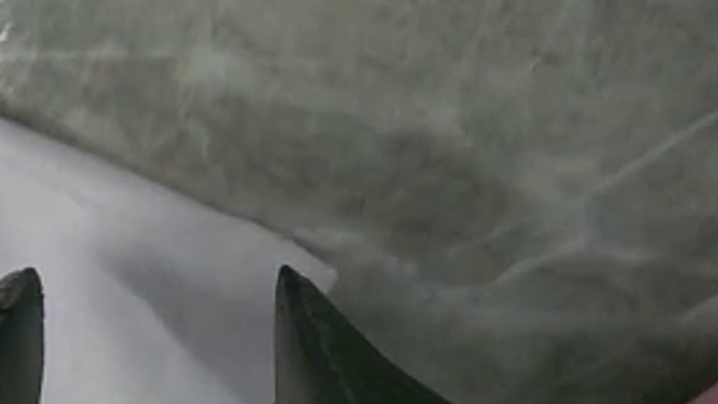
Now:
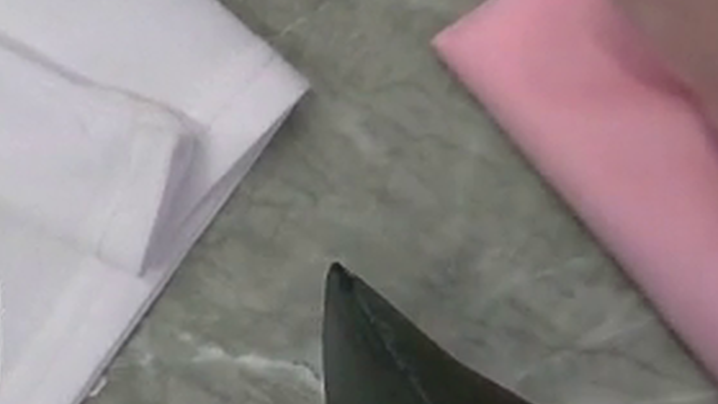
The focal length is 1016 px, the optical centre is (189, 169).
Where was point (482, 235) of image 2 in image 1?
out of view
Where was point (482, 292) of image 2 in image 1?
out of view
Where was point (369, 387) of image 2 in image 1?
on the gripper
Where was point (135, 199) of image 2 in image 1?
out of view
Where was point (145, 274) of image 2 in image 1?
out of view
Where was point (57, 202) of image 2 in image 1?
out of view
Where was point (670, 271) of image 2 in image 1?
out of view
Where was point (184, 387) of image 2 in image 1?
out of view
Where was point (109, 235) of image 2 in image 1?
out of view
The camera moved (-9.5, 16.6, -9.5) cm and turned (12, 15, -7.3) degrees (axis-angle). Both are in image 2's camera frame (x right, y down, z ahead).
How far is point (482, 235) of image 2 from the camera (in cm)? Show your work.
In image 1: out of view, so can't triangulate
Estimated depth ≈ 26.6 cm
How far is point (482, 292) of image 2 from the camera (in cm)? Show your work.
In image 1: out of view, so can't triangulate
Estimated depth ≈ 26.8 cm
